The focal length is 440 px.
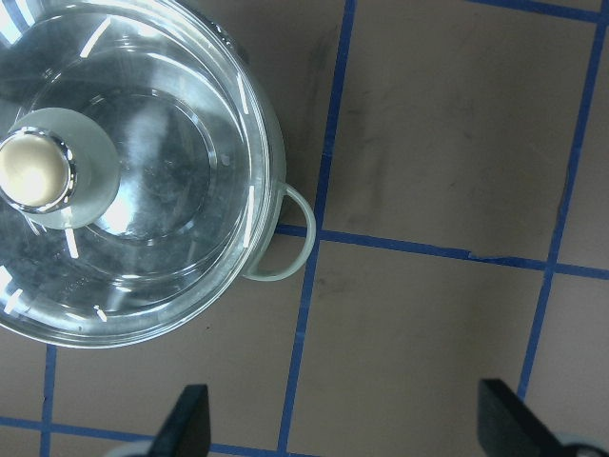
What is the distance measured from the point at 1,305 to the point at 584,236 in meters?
0.50

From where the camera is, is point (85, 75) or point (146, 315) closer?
point (146, 315)

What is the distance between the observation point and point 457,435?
459mm

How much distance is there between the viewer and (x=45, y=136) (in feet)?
0.74

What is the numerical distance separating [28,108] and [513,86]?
41.7cm

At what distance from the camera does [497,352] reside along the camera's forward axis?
17.61 inches

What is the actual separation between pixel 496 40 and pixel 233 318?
36.3 cm

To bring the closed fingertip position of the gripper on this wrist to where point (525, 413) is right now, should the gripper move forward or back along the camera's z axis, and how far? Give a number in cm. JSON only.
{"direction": "back", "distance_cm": 3.5}

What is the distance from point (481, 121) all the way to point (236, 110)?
0.25 meters

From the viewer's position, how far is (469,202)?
1.396 feet

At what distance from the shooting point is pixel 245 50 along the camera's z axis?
1.319 feet

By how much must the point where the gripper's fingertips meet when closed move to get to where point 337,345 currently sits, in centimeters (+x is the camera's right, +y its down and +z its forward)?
(1.6, 6.0, 28.3)

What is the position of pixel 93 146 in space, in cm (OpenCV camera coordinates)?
(-12.1, -4.4, 24.6)

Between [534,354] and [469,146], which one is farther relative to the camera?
[534,354]

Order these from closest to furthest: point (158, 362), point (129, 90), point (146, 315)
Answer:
point (146, 315) < point (129, 90) < point (158, 362)

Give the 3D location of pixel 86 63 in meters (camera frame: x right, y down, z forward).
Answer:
(-0.170, -0.123, 0.332)

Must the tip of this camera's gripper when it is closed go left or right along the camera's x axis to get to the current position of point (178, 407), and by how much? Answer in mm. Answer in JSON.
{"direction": "left", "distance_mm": 48}

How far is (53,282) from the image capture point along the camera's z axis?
1.052ft

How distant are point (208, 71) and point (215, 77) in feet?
0.03

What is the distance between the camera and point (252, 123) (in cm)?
28.3

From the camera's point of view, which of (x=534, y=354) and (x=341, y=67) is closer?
(x=341, y=67)

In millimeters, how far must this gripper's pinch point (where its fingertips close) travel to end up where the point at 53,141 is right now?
188

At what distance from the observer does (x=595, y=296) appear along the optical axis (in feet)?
1.45

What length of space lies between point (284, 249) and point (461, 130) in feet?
0.66

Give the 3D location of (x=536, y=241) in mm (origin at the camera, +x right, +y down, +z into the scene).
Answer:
(222, 16, 432)

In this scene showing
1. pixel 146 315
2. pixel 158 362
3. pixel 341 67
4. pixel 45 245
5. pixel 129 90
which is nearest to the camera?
pixel 146 315

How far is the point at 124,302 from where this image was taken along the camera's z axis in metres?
0.32
